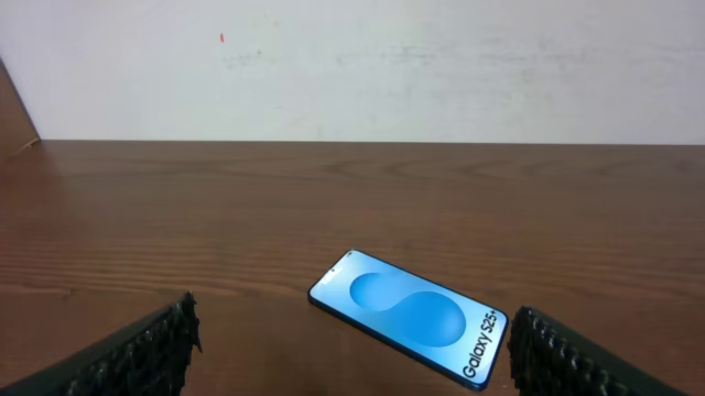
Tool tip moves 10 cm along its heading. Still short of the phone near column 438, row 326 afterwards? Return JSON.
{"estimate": true}
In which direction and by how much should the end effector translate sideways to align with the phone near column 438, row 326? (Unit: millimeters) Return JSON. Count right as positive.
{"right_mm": 67}
